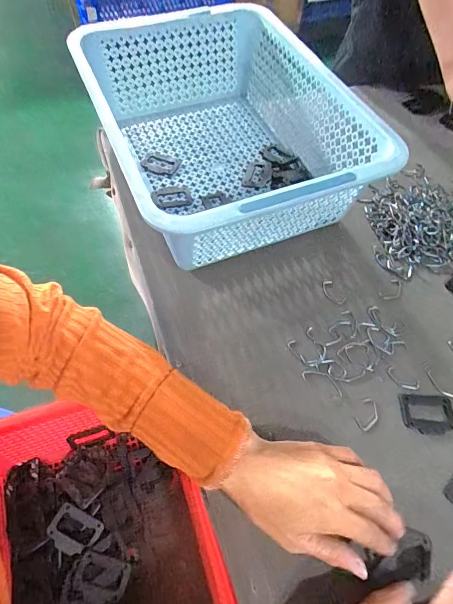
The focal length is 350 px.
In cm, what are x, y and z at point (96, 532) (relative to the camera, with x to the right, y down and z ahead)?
(-14.0, 24.9, 37.7)

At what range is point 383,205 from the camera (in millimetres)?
503

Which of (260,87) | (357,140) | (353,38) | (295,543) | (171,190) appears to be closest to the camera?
(295,543)

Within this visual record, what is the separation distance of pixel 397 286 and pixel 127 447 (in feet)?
1.286

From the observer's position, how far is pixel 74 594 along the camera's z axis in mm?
345

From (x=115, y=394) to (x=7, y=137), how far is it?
15.57 inches

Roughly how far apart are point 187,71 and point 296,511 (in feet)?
2.126

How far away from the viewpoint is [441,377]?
379 millimetres

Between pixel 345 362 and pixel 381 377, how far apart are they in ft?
0.128

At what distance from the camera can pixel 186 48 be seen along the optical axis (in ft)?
1.884

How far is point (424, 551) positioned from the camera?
297mm

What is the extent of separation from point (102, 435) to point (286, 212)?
1.124 ft

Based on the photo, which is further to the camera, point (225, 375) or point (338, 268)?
point (338, 268)

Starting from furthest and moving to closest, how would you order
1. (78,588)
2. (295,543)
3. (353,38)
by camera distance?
1. (353,38)
2. (78,588)
3. (295,543)

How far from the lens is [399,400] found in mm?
366

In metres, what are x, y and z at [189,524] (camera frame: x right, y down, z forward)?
(-0.043, 0.257, 0.406)

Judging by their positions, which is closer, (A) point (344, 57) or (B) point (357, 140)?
(B) point (357, 140)

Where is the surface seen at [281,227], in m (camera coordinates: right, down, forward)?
(0.066, -0.089, 0.424)

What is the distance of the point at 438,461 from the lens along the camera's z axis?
338mm

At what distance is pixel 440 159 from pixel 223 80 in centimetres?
39.2

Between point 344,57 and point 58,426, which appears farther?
point 344,57

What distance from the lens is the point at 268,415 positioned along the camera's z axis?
13.75 inches

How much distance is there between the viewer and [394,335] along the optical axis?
40.2 cm
